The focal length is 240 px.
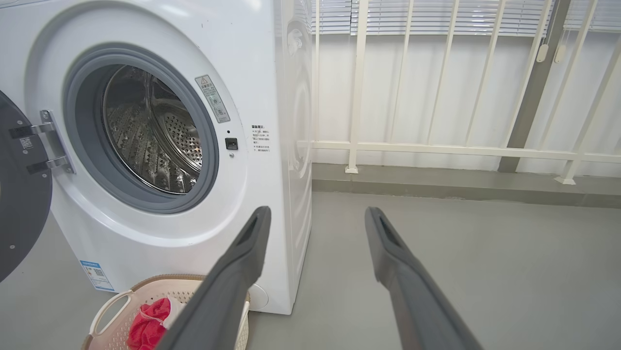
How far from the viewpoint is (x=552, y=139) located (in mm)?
1133

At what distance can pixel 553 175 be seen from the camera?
1216mm

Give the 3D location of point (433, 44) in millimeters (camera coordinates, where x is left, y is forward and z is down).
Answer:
(-593, 1111, -612)

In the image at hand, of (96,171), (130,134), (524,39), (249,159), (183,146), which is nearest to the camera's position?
(249,159)

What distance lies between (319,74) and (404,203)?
75.7cm

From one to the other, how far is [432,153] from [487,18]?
67.1 centimetres

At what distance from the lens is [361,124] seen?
1.31 metres

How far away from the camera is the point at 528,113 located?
3.778 feet

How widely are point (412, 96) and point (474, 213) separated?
632mm

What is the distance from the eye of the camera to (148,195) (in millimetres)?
556

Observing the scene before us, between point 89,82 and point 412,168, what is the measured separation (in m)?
1.40

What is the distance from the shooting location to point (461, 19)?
1.03 metres

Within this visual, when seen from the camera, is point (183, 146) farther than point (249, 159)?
Yes

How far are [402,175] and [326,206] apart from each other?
48.4 centimetres

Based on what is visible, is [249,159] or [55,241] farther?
[55,241]

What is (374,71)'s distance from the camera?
1.19 m

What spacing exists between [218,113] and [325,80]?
919mm

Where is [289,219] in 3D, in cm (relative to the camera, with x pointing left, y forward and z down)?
(3.9, 51.5, 9.8)

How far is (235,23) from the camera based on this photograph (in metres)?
0.34

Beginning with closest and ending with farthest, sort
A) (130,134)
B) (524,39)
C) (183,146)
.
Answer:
1. (130,134)
2. (183,146)
3. (524,39)

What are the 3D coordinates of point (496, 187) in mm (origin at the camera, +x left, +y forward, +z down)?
(-928, 1153, 67)

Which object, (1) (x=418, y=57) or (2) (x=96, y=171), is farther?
(1) (x=418, y=57)

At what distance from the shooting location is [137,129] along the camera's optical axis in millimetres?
669
